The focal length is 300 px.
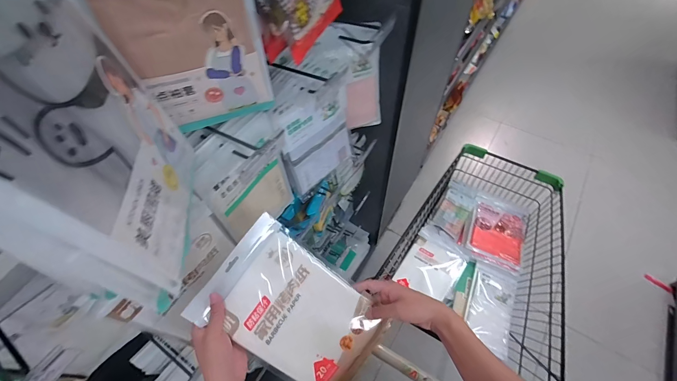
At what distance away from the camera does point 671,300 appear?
155.9 cm

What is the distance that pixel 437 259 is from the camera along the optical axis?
114.0 centimetres

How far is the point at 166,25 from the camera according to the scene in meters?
0.36

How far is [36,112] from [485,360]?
591 mm

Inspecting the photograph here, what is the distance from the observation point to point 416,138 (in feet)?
5.49

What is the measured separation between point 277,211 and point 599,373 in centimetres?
169.0

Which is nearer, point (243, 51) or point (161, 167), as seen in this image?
point (161, 167)

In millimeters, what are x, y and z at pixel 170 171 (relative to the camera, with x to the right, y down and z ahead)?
(-194, -22, 350)

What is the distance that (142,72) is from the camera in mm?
378

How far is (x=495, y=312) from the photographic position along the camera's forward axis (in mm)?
1044

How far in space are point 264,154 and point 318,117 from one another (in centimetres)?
22.2

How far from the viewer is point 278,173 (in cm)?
66.6

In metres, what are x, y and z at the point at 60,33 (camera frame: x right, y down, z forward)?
(-0.221, -0.124, 0.240)

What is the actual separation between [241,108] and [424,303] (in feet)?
1.45

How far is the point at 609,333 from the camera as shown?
143.8 cm

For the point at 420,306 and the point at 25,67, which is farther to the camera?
the point at 420,306

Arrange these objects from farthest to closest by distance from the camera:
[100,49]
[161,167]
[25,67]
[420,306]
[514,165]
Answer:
[514,165] → [420,306] → [161,167] → [100,49] → [25,67]

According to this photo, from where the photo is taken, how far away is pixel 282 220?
81.8cm

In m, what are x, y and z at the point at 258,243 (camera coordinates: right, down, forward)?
(-0.134, 0.089, 0.509)

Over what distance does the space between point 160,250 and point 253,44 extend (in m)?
0.28

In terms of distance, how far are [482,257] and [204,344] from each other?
1.01m

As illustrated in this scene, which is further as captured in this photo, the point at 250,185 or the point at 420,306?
the point at 250,185

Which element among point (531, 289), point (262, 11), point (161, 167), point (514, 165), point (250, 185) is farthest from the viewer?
point (514, 165)
